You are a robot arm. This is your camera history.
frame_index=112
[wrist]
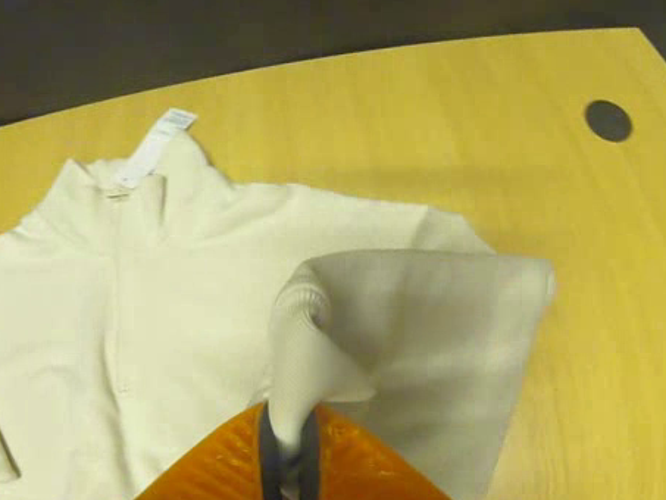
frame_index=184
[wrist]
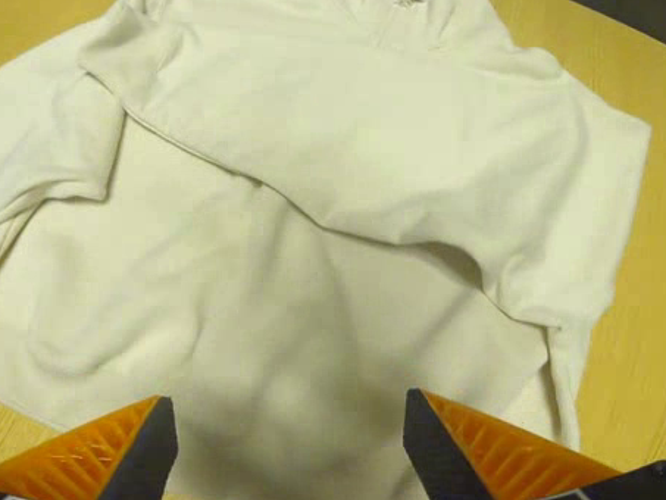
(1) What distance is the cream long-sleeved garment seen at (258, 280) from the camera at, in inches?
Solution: 10.5
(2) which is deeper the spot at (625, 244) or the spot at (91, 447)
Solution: spot at (625, 244)
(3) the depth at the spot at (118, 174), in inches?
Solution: 11.9
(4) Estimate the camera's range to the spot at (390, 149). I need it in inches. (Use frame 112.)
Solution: 16.9
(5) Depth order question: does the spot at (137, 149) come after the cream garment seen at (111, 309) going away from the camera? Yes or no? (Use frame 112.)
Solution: Yes.
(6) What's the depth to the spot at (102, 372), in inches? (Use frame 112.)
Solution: 13.9
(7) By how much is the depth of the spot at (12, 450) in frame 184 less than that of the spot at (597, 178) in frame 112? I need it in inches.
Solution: 6.7
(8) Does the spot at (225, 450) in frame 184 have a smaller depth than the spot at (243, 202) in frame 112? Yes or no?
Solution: Yes.
